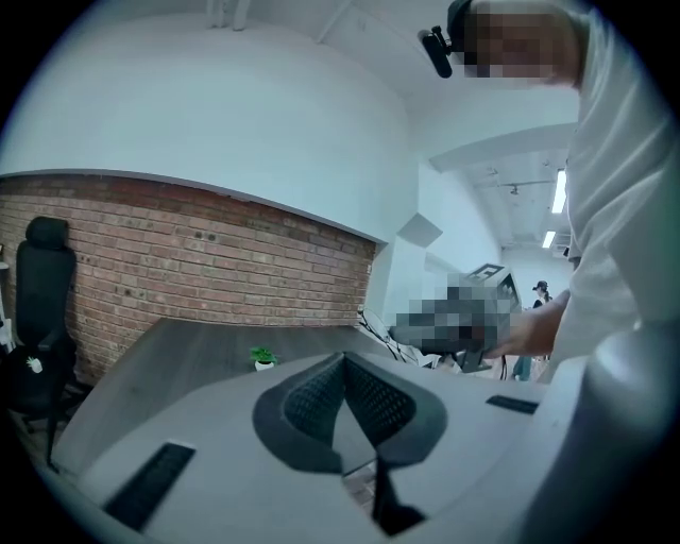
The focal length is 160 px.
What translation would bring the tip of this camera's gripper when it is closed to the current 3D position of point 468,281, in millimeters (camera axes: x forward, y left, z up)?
(98, -188, 40)

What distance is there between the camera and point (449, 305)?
215 millimetres

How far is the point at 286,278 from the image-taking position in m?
0.920

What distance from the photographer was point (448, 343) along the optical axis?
0.618ft

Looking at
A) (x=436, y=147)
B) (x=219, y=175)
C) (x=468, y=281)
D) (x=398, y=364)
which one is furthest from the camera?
(x=436, y=147)

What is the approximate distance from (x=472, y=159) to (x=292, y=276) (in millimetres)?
1551

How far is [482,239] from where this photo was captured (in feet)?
8.047

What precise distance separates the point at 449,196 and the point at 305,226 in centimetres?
182.4

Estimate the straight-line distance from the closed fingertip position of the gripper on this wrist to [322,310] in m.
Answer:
0.982

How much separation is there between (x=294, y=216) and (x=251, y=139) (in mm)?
481

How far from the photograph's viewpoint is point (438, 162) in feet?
3.305

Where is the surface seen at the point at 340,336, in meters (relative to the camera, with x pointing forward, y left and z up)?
(0.950, -0.004, -0.394)

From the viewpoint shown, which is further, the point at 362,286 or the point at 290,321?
the point at 362,286

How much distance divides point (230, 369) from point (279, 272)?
0.570 m

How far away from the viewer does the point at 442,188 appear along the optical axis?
1130 mm

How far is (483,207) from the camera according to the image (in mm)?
2516

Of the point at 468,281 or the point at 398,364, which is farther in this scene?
the point at 468,281

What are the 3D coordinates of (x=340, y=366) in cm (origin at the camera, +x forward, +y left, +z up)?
(10.0, 0.0, -6.3)

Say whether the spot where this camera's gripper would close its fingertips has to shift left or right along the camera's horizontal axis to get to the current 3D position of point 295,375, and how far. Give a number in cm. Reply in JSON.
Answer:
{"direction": "left", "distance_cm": 3.1}

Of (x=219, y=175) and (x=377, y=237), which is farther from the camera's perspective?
(x=377, y=237)

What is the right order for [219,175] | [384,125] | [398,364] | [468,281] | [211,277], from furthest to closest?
[384,125]
[211,277]
[219,175]
[468,281]
[398,364]

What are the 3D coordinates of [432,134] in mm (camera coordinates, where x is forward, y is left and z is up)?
(965, -766, 1140)

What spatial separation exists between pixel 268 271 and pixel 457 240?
2.147m

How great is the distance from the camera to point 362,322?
122.7 cm

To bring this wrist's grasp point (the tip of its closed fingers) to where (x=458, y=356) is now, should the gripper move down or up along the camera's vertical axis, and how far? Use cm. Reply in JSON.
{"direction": "down", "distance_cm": 7.1}

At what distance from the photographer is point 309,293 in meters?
1.005

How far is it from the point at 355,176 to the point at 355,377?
1.090 meters
